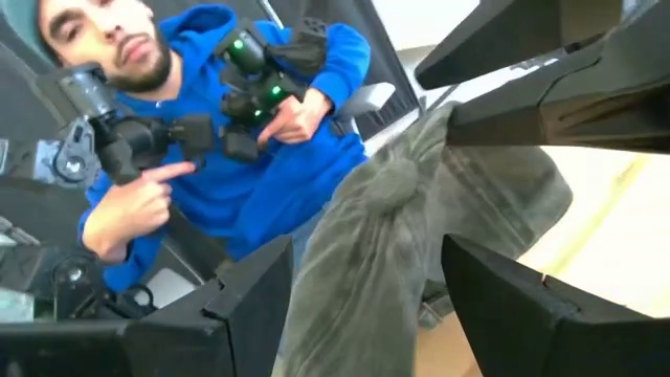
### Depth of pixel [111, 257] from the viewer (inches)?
approximately 19 inches

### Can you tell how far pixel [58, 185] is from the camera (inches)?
approximately 15 inches

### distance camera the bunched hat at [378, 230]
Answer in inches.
approximately 4 inches

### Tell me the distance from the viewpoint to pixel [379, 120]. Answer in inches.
approximately 91 inches

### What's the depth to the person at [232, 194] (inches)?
approximately 28 inches

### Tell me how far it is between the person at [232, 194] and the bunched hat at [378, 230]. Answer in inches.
approximately 26 inches

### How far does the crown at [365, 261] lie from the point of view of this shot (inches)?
approximately 4 inches

